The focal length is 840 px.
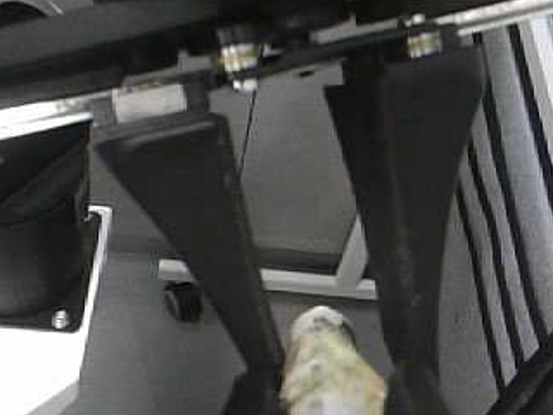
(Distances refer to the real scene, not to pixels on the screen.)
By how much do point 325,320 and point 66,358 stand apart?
0.327m

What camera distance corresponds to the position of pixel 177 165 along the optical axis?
0.152 m

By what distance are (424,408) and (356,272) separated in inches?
46.75

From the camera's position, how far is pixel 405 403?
10.0 cm

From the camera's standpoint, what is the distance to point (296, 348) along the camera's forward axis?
0.466 feet

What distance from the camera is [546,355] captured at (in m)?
0.550

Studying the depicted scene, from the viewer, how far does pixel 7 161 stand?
0.363 metres

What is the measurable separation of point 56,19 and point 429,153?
72 millimetres

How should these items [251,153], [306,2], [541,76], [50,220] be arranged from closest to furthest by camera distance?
[306,2] < [50,220] < [541,76] < [251,153]

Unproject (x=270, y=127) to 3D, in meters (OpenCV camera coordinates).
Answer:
(-0.007, -0.102, 1.079)

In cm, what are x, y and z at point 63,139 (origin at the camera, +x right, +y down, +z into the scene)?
(-9.4, -3.0, 38.4)

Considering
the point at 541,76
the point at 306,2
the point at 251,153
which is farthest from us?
the point at 251,153

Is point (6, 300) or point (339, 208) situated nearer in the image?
point (6, 300)

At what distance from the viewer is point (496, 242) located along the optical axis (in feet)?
2.133

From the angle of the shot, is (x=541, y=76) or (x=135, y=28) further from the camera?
(x=541, y=76)

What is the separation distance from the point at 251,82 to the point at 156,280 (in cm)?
123.6

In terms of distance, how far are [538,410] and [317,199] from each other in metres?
0.620

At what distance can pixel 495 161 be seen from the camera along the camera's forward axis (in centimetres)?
67.8

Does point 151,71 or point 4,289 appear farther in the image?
point 4,289

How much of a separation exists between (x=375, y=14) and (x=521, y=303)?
47.4 cm

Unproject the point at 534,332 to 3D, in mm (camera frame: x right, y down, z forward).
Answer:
(175, 85, 565)

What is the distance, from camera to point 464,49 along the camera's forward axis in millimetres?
158

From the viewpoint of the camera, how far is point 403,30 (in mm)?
154
